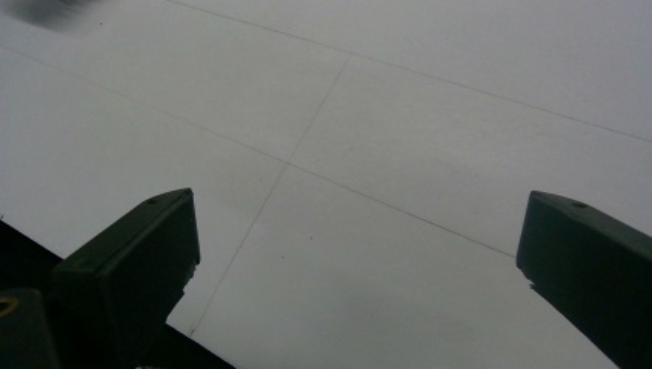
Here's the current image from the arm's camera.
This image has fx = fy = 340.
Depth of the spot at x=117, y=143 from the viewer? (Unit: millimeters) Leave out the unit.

226

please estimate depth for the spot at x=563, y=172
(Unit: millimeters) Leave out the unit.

185

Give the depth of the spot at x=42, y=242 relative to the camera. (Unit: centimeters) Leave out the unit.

20.4

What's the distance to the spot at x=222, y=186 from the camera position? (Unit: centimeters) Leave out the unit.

20.5

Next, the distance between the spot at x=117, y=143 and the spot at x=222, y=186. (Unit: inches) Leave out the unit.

3.4

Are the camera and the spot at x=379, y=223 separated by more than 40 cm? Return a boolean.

false

